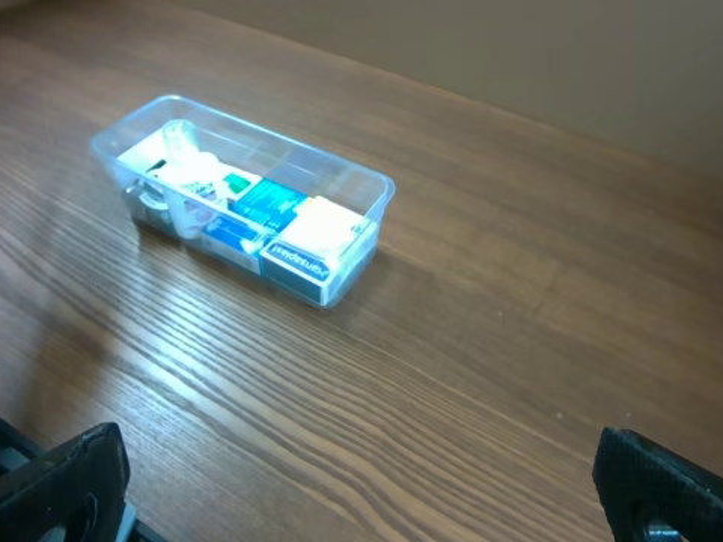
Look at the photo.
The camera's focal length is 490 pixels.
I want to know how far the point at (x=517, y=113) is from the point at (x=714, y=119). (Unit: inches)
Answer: about 10.6 inches
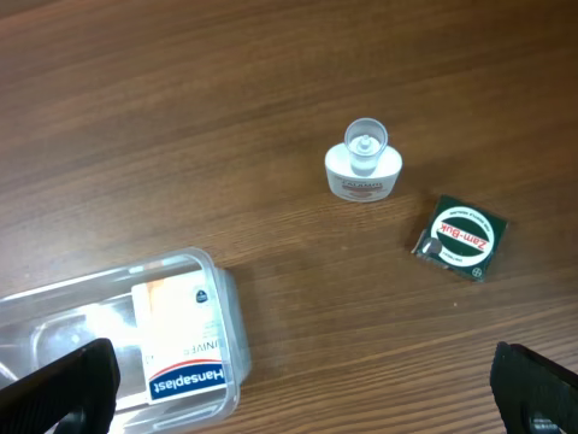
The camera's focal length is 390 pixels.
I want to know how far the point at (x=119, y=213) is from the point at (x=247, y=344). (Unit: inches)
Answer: about 7.9 inches
